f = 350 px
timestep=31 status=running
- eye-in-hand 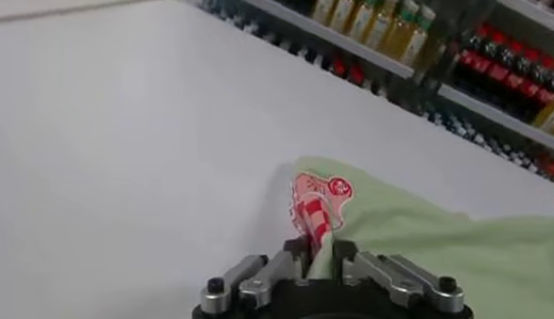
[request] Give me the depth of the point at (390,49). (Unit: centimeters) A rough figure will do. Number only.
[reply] 130
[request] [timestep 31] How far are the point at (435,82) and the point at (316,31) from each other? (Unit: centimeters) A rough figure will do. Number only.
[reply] 46
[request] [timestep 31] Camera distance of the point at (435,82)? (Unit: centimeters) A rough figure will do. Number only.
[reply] 120
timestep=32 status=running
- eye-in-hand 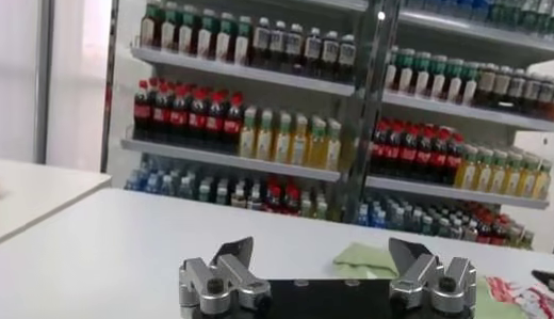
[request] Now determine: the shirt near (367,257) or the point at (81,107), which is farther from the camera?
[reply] point at (81,107)
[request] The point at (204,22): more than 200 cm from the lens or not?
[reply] No
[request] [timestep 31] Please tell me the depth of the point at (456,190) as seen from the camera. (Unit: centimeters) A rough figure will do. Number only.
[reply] 38
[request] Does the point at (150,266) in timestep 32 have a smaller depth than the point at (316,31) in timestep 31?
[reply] Yes
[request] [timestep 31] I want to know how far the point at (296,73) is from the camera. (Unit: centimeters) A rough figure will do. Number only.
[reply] 49
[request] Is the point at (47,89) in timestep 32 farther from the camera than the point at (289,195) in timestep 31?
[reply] Yes
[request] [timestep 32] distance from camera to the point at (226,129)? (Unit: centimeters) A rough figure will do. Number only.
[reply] 146
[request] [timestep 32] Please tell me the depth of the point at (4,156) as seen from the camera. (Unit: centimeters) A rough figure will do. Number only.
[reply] 207
